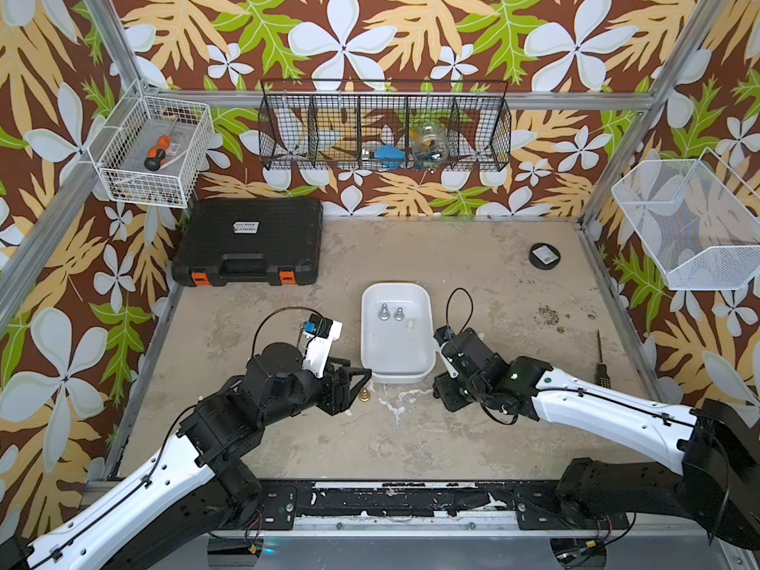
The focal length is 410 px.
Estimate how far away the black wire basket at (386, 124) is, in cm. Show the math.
Endpoints: (385, 169), (386, 80)
True size ≈ 20.8 cm
Apparent size = √((386 - 385)² + (169 - 80)²) = 89 px
Distance = focal length × true size / apparent size = 410 × 20.8 / 89 = 95.8 cm
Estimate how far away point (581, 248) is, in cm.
119.6
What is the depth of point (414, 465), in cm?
80.9
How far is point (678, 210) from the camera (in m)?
0.892
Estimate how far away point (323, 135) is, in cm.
101.5
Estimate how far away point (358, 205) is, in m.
1.240
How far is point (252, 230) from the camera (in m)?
1.109
